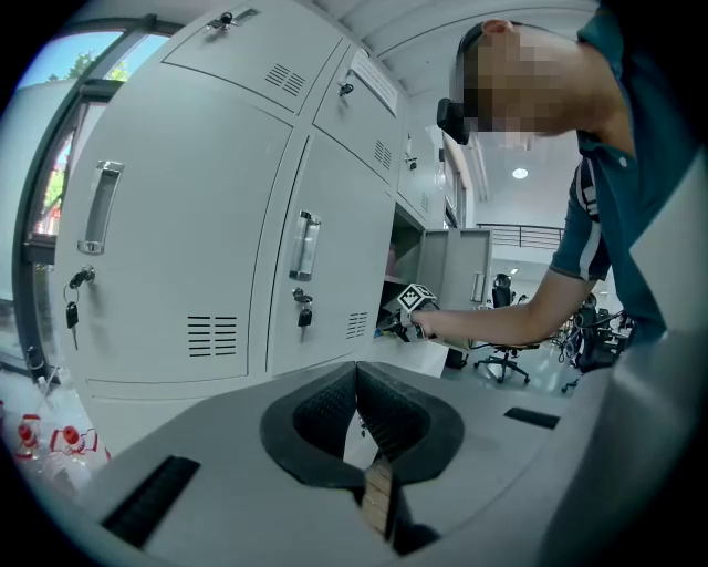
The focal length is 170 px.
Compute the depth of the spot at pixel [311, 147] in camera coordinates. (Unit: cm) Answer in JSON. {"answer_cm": 24.5}
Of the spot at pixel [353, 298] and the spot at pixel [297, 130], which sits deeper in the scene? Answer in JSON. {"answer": "spot at pixel [353, 298]"}
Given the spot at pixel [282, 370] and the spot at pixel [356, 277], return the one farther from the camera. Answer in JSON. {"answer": "spot at pixel [356, 277]"}
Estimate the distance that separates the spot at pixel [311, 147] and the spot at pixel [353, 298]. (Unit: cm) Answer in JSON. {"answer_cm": 31.3}
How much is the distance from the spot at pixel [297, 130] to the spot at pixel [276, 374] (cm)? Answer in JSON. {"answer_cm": 42.9}
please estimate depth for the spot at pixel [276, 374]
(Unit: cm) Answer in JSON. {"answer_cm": 25.9}
